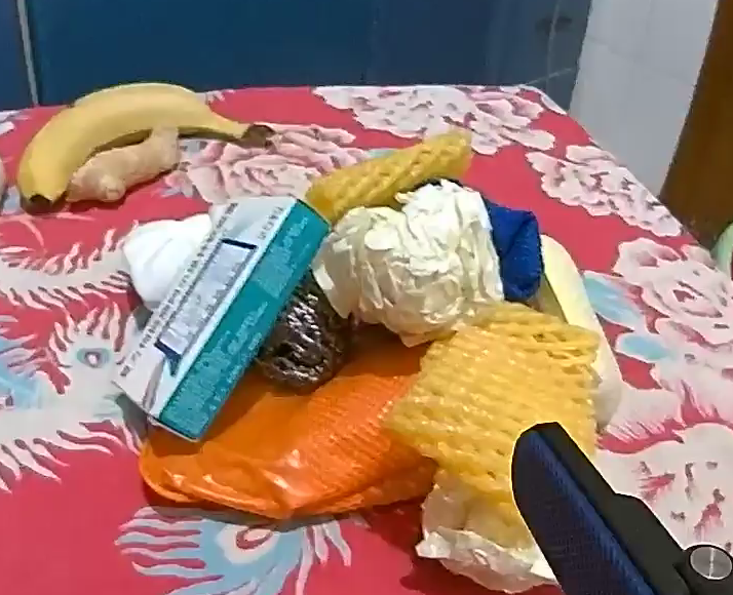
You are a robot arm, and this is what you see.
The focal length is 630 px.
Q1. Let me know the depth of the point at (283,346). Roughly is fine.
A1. Depth: 0.23 m.

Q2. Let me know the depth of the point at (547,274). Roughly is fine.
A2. Depth: 0.26 m.

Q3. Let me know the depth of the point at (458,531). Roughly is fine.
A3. Depth: 0.18 m.

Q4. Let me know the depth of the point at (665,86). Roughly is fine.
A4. Depth: 1.28 m.

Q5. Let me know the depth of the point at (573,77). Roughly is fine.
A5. Depth: 1.41 m.

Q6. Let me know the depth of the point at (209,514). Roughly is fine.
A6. Depth: 0.21 m.

